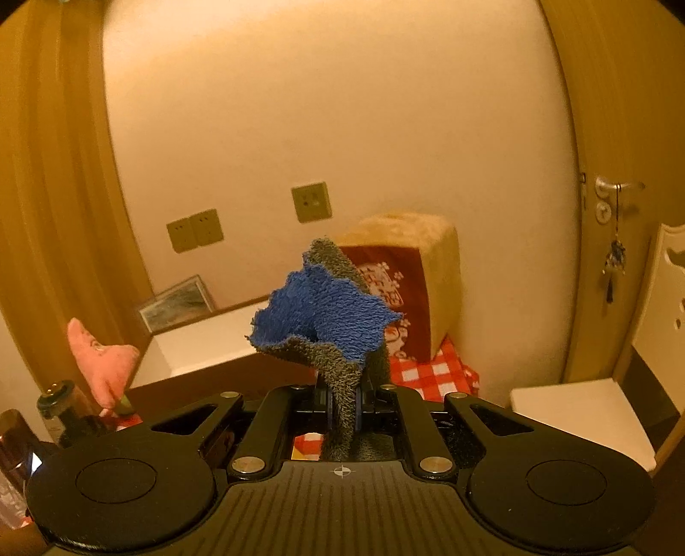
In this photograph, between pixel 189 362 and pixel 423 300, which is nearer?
pixel 423 300

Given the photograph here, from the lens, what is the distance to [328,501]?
47 millimetres

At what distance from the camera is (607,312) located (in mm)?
673

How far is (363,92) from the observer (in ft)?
2.111

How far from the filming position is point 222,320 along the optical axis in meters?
0.713

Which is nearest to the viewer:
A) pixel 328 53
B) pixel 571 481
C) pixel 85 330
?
pixel 571 481

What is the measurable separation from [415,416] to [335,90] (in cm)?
77.1

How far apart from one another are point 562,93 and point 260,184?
853 millimetres

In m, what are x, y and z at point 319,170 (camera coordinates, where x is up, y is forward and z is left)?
(0.303, 0.727, 0.053)

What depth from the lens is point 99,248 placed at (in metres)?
0.672

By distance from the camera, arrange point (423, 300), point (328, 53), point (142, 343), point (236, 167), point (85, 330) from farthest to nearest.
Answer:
1. point (142, 343)
2. point (236, 167)
3. point (328, 53)
4. point (85, 330)
5. point (423, 300)

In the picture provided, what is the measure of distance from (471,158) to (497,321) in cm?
46.4

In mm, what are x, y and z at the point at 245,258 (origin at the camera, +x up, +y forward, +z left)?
(102, 832, 259)

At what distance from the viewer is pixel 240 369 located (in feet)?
1.646

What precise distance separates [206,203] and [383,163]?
0.467 meters

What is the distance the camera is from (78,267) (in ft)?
1.940

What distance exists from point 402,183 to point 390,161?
0.199 feet

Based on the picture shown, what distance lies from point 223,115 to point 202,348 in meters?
0.589

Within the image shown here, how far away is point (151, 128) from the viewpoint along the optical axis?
692 millimetres

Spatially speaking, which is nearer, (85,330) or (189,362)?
(85,330)

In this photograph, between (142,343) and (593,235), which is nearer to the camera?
(593,235)

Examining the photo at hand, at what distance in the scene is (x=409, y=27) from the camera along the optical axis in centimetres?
56.2

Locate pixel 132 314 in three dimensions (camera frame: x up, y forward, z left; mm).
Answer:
(-51, 782, 601)
